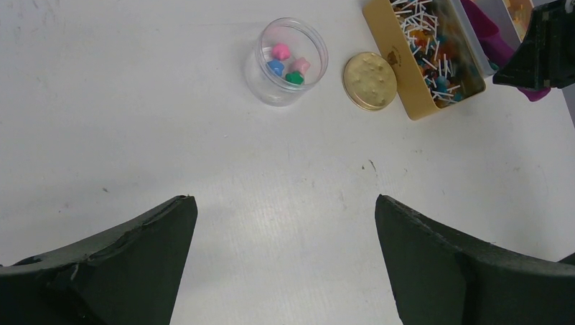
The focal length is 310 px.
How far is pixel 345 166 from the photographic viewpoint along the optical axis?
40.8 cm

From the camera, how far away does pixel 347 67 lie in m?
0.43

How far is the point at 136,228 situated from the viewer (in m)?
0.10

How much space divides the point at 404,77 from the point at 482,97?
0.609 ft

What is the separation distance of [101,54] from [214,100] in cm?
12.5

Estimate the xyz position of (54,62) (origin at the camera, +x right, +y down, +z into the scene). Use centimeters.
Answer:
(-23.6, -10.2, 31.2)

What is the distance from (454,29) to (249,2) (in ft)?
1.03

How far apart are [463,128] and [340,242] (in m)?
0.29

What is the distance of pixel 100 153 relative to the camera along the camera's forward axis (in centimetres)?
31.2

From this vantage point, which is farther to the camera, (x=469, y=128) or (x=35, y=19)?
(x=469, y=128)

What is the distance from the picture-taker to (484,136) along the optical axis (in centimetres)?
50.9

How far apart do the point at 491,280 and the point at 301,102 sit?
354 mm

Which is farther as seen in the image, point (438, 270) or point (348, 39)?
point (348, 39)

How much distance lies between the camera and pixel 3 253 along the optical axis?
0.27 metres

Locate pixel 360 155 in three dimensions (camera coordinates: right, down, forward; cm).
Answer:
(9.7, -0.9, 41.9)

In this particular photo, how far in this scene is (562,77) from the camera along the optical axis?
36.9cm

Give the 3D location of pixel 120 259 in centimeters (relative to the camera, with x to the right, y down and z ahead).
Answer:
(-4.5, 2.6, 8.4)

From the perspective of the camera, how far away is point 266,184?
36.7cm

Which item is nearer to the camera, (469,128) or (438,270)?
(438,270)

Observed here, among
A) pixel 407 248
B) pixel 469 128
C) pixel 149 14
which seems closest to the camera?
pixel 407 248

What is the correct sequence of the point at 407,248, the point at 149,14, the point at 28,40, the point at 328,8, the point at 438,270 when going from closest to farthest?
the point at 438,270, the point at 407,248, the point at 28,40, the point at 149,14, the point at 328,8

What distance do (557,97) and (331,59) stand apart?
1.624 ft

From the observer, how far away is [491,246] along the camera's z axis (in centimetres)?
8.6
